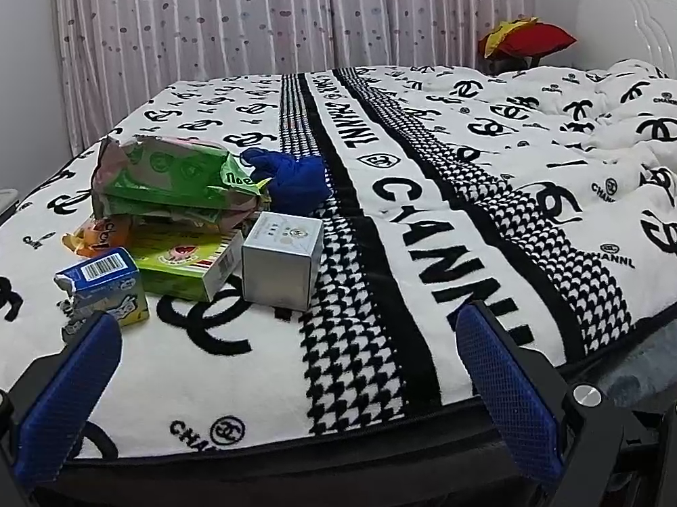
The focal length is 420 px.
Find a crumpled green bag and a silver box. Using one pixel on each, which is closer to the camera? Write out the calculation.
Crumpled green bag: at (170, 178), depth ≈ 40.3 cm
Silver box: at (282, 262), depth ≈ 34.4 cm
Comparison: 34.4 < 40.3
Closer to the camera: silver box
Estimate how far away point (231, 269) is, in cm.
40.6
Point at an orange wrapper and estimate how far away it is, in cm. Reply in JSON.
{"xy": [99, 235], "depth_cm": 39.8}
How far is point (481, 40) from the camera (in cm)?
232.2
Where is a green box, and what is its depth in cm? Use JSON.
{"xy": [187, 266], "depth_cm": 37.4}
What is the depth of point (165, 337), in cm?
33.3
